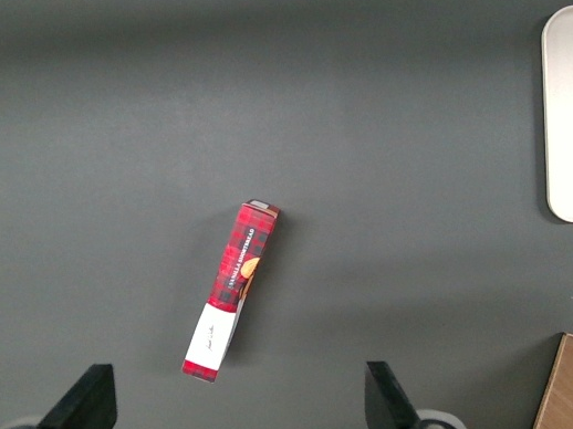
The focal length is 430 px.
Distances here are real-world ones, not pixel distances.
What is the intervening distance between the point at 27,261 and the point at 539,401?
715 millimetres

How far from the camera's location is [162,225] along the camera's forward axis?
55.5cm

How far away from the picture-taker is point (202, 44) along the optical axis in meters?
0.538

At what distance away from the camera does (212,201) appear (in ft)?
1.815

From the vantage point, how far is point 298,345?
22.49 inches

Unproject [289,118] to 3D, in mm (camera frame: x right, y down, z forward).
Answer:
(3, -120, 546)

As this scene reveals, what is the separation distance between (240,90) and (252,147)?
0.073 metres

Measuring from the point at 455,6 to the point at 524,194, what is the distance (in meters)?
0.249

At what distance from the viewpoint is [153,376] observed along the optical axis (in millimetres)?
573

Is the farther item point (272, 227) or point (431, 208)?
point (431, 208)

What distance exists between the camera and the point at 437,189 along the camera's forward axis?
21.84 inches

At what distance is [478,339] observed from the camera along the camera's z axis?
0.573 meters

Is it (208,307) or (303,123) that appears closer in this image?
(208,307)

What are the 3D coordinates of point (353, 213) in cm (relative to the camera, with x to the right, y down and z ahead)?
(8.6, 0.0, 55.6)

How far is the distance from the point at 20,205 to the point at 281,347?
0.395 m

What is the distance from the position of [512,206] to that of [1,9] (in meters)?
0.695

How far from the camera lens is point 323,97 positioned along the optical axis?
1.786 ft

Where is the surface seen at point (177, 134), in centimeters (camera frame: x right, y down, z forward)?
(-14.0, -10.2, 54.6)

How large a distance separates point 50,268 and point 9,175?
133 mm

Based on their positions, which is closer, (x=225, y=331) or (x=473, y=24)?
(x=225, y=331)

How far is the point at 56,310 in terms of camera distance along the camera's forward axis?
22.17 inches
